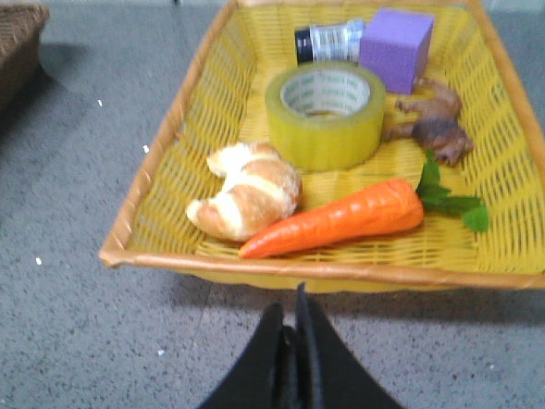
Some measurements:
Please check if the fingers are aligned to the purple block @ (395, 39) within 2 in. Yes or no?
No
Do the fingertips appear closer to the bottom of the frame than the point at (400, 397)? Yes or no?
No
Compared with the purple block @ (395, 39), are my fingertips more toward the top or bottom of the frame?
Bottom
